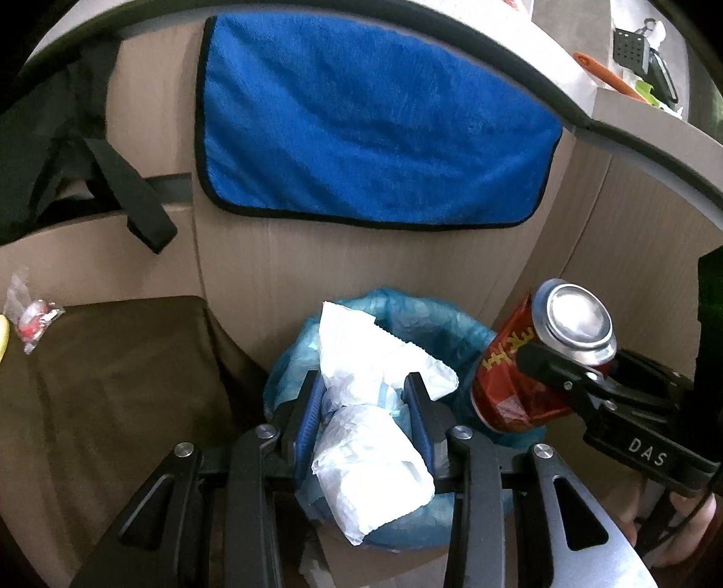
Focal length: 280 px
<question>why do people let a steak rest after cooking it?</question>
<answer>resting helps the meat hold onto its juices when you cut it.</answer>
<question>Work out how far the blue-lined bin at (x=434, y=326) is from the camera's viewpoint. (Unit: cm)</question>
<answer>28.7</answer>
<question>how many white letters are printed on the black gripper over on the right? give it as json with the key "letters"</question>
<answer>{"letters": 3}</answer>
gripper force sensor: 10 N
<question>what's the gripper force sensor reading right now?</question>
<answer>the gripper force sensor reads 10 N.</answer>
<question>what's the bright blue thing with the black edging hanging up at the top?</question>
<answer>a towel or cloth</answer>
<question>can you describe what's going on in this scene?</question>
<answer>a black gripper is holding a crumpled white tissue or paper over a blue plastic bag, while a second gripper on the right holds a red can. a blue cloth with dark edging hangs against a wood-look panel behind them. there's a brown covered surface on the left with a small clear wrapper on it.</answer>
